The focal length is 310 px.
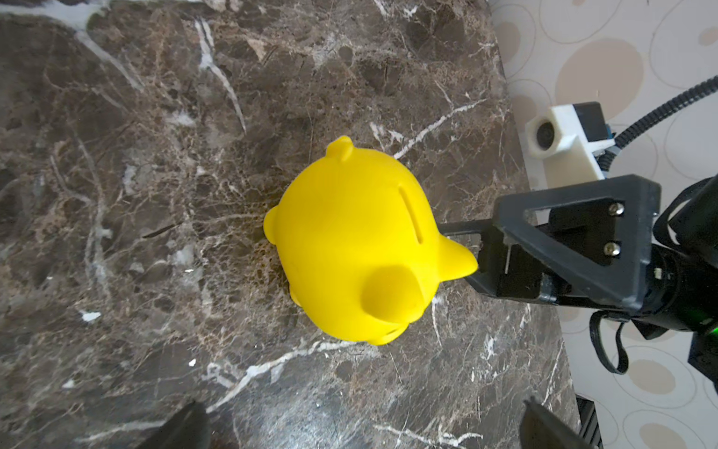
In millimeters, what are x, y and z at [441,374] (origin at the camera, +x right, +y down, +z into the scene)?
(87, 148, 321)

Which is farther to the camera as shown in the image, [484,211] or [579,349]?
[579,349]

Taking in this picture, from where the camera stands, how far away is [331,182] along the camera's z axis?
0.560ft

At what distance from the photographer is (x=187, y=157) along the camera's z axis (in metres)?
0.201

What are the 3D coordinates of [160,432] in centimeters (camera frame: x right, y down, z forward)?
(-5.1, 5.0, 7.8)

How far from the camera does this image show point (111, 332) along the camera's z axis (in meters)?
0.167

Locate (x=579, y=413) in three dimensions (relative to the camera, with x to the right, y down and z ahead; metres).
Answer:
(0.413, 0.331, 0.562)

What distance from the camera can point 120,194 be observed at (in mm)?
178

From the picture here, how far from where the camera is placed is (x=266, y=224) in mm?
223

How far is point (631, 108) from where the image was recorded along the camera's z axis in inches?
17.35

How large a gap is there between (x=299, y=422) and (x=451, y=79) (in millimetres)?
382

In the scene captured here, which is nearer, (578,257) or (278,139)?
(578,257)

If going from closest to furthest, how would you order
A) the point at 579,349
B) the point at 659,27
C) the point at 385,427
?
1. the point at 385,427
2. the point at 659,27
3. the point at 579,349

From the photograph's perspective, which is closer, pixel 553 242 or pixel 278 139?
pixel 553 242

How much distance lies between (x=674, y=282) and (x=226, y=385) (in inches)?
11.38

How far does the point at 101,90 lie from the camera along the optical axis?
180 millimetres

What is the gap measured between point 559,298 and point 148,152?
28.8cm

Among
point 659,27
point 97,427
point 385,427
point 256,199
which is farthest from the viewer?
point 659,27

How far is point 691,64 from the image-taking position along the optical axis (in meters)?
0.392

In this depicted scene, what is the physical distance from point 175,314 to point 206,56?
6.22 inches

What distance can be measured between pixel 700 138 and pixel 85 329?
2.105 ft

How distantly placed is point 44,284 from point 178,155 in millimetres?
91

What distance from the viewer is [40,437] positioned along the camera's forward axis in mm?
145
